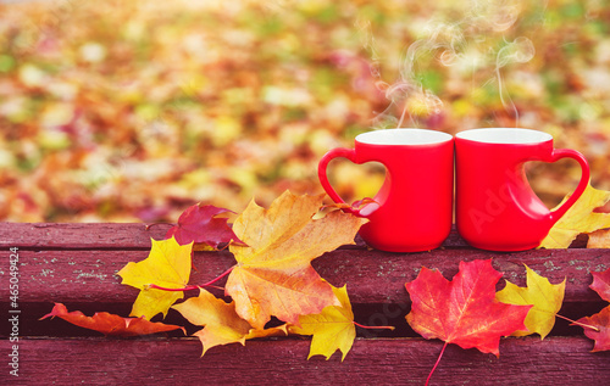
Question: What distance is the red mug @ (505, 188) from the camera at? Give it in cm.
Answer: I'd estimate 67.8 centimeters.

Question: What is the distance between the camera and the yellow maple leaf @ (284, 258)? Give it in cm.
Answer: 65.6 centimeters.

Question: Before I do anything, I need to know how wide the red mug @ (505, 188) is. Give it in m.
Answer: Maybe 0.105 meters.

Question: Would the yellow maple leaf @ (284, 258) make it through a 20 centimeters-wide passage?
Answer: Yes.

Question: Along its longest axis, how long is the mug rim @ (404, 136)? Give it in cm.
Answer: That's around 8.5 centimeters.

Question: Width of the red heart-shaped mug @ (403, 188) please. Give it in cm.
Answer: Approximately 10.6 centimeters.

